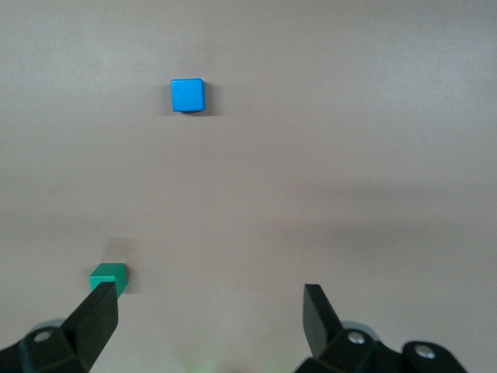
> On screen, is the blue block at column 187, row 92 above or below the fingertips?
above
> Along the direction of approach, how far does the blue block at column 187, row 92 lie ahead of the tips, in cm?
36.2 cm
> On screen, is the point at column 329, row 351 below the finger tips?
yes
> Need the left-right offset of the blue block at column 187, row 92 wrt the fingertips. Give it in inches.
2.4 in left
